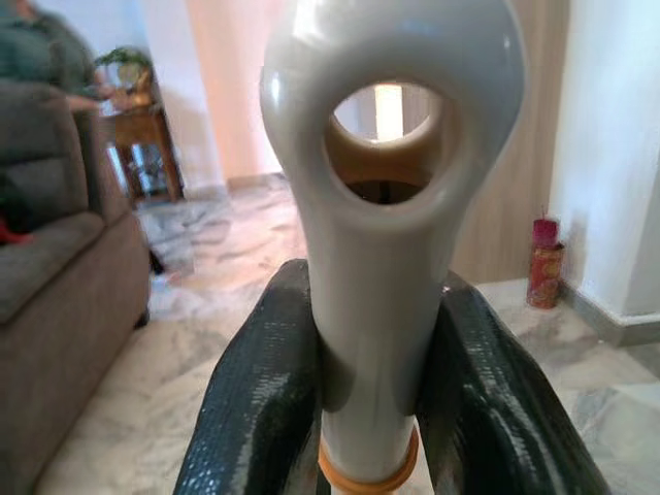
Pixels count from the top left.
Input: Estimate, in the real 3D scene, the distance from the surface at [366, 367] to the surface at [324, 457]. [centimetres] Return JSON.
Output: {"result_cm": 3.8}
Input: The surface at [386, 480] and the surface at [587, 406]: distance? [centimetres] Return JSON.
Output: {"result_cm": 118.6}
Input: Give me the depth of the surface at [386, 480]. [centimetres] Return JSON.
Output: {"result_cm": 10.0}
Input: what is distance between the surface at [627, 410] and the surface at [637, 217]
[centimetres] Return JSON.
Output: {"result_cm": 48.6}
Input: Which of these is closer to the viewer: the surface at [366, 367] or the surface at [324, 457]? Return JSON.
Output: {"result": "surface at [366, 367]"}
